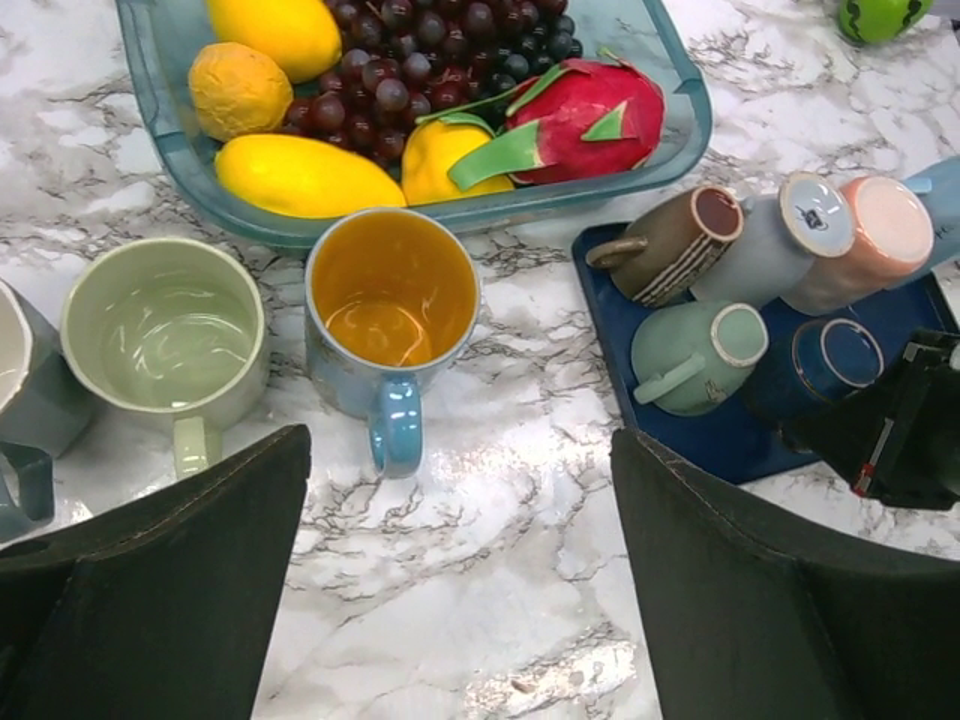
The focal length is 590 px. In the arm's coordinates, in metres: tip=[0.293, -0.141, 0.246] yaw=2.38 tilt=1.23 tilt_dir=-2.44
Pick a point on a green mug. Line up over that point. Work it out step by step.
Green mug: at (695, 351)
Going straight down, the gripper lands at: (367, 518)
Gap right in the picture ≈ 0.202 m
Gap up in the picture ≈ 0.106 m
Picture right, in the arm's axes = (cos(yaw), sin(yaw)) = (cos(2.38), sin(2.38)) = (-0.724, 0.690)
Picture up, in the arm's axes = (-sin(yaw), cos(yaw)) = (-0.690, -0.724)
Move = gap right × picture right + gap up × picture up = 0.202 × (-0.724, 0.690) + 0.106 × (-0.690, -0.724) = (-0.219, 0.063) m
Target = tip + move = (0.293, -0.141) + (-0.219, 0.063) = (0.074, -0.078) m
Distance to move = √((-0.219)² + 0.063²) = 0.228 m
Lined up before moving (within 0.02 m)? 0.228 ≥ 0.02, so no
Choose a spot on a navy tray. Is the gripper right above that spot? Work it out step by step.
Navy tray: at (725, 441)
Going straight down, the gripper lands at: (367, 518)
Gap right in the picture ≈ 0.260 m
Gap up in the picture ≈ 0.060 m
Picture right, in the arm's axes = (cos(yaw), sin(yaw)) = (cos(2.38), sin(2.38)) = (-0.724, 0.690)
Picture up, in the arm's axes = (-sin(yaw), cos(yaw)) = (-0.690, -0.724)
Move = gap right × picture right + gap up × picture up = 0.260 × (-0.724, 0.690) + 0.060 × (-0.690, -0.724) = (-0.230, 0.136) m
Target = tip + move = (0.293, -0.141) + (-0.230, 0.136) = (0.063, -0.005) m
Distance to move = √((-0.230)² + 0.136²) = 0.267 m
Lined up (within 0.02 m)? 0.267 ≥ 0.02, so no
